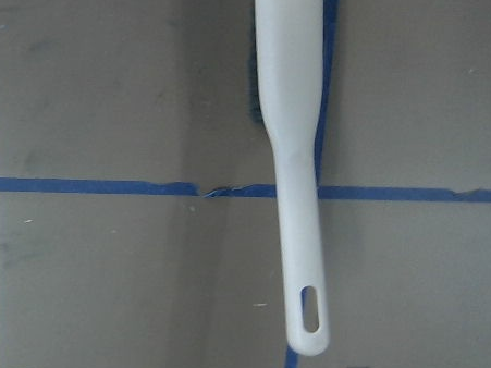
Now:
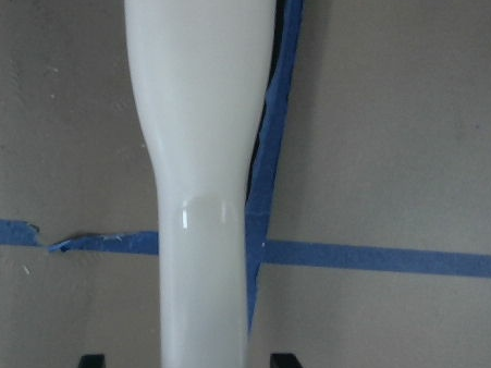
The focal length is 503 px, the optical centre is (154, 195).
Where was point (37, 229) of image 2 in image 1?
[198, 186]
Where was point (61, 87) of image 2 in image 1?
[211, 112]
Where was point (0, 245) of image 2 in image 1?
[179, 196]
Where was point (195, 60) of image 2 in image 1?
[290, 96]
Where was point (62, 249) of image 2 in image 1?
[211, 196]
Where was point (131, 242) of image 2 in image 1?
[246, 190]
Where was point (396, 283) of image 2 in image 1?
[393, 207]
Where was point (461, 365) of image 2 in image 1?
[435, 254]
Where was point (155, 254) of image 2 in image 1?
[259, 196]
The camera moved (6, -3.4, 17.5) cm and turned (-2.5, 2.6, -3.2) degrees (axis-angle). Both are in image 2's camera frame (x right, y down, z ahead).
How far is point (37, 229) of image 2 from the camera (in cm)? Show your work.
Match in image 1: (198, 186)
Lens distortion: small
Corrected for the turn = (198, 186) rotated by (2.5, -2.6, 3.2) degrees = (176, 166)
Parallax in x = 176 - 37 = 139 px
Pixels from centre = 176 - 154 = 22 px
Depth = (focal length · move right - pixels from centre · move ahead) / parallax = (503 · 6 - 22 · 17.5) / 139 = (3018 - 385) / 139 = 2633 / 139 = 18.9 cm
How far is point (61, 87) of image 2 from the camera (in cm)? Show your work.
Match in image 1: (211, 112)
Lens distortion: small
Corrected for the turn = (211, 112) rotated by (2.5, -2.6, 3.2) degrees = (194, 92)
Parallax in x = 194 - 61 = 133 px
Pixels from centre = 194 - 154 = 40 px
Depth = (focal length · move right - pixels from centre · move ahead) / parallax = (503 · 6 - 40 · 17.5) / 133 = (3018 - 700) / 133 = 2318 / 133 = 17.4 cm
